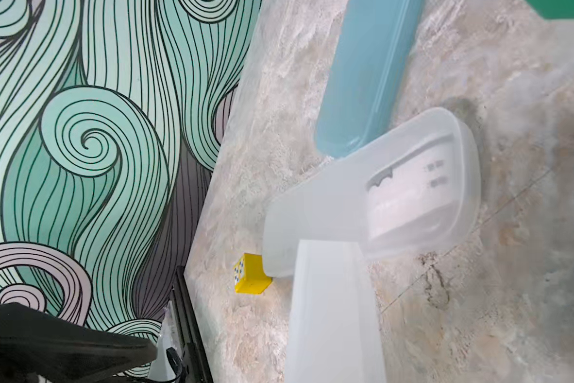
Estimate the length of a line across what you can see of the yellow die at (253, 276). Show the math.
True size ≈ 3.8 cm
Edges: (253, 254), (253, 293)
Apparent size = 293 - 254 = 39 px
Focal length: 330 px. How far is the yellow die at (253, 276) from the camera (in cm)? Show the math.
Depth = focal length · true size / apparent size = 330 · 3.8 / 39 = 32.2 cm
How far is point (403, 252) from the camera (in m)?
0.183
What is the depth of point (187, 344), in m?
0.503
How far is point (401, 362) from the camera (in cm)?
18.3
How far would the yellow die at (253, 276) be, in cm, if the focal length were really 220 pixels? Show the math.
Depth = focal length · true size / apparent size = 220 · 3.8 / 39 = 21.4 cm
